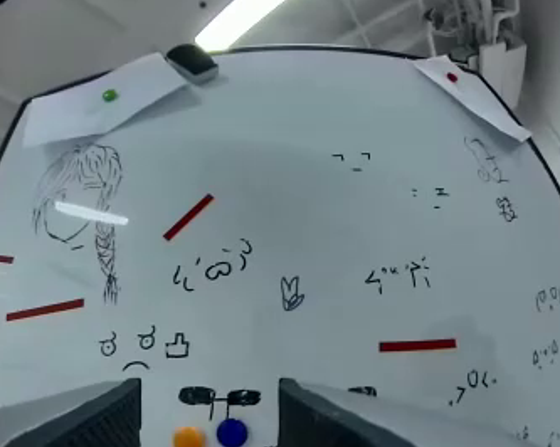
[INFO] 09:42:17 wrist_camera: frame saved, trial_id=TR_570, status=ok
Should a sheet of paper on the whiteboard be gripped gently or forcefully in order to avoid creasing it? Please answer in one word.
Gently
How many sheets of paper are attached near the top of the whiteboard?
There are two sheets of paper attached near the top of the whiteboard.
Which of these two is further from the camera: the point at (170,86), the orange magnet at (190,441)? Format: JSON
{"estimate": "point at (170,86)"}
I'm trying to tell which is farther from the camera, the blue magnet at (229,436) or the point at (143,189). Format: JSON
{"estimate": "point at (143,189)"}
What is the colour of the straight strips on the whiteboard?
Dark red
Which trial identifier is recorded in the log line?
The trial identifier recorded in the log line is TR_570.
